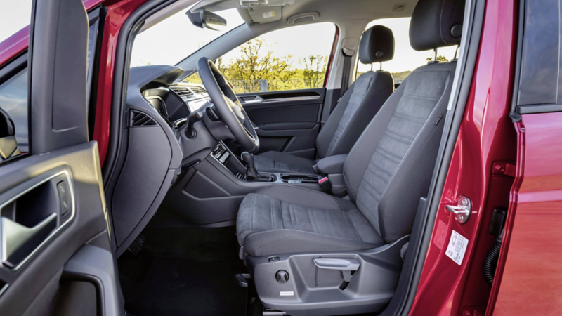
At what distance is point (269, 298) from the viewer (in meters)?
1.40

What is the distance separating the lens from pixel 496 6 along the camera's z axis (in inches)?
36.8

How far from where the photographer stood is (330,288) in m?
1.41

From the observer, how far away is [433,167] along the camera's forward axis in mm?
1322

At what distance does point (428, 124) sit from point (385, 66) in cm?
154

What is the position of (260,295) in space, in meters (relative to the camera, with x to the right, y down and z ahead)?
(-0.08, 0.54, 1.41)

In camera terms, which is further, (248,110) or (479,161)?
(248,110)

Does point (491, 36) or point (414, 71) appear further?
point (414, 71)

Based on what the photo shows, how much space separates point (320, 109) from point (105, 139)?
9.20 ft

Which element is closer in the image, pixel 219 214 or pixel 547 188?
pixel 547 188

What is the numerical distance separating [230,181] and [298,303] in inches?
35.8

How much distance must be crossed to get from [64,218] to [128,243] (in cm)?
77

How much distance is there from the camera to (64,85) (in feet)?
2.40

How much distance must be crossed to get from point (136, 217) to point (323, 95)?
8.84 ft

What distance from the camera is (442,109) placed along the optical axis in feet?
4.39

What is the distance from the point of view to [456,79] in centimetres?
104

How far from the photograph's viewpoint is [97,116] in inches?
41.4

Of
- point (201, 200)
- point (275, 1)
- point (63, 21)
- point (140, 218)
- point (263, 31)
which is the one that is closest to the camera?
point (63, 21)

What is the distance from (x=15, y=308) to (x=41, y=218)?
15 cm

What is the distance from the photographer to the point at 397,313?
1.22 m

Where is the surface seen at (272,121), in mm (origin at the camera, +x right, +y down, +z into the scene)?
(-81, -362, 3617)

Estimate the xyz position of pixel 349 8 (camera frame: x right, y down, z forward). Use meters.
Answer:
(0.61, -1.34, 3.23)

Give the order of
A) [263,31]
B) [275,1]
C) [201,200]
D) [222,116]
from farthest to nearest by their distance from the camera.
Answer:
[263,31]
[275,1]
[201,200]
[222,116]
